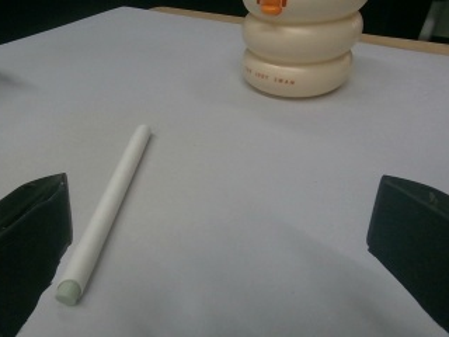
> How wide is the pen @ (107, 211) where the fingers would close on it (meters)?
approx. 0.013 m
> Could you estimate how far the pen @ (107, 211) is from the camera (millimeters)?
approx. 184 mm
